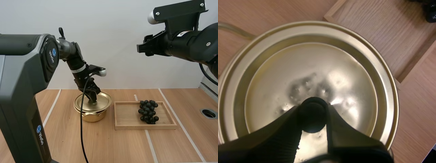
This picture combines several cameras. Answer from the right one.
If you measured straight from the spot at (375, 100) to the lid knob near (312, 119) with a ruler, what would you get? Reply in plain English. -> Approximately 3.0 in.
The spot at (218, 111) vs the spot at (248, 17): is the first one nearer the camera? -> yep
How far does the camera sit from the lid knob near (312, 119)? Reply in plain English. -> Looks like 4.6 in.
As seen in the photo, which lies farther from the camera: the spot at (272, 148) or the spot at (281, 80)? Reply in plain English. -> The spot at (281, 80) is farther.
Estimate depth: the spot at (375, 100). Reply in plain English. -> Estimated at 6.0 in.
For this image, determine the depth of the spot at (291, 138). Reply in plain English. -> 4.0 in, roughly.
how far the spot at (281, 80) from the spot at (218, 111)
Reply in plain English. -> About 2.4 in apart.
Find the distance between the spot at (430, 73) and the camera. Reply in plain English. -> Maybe 9.5 in.
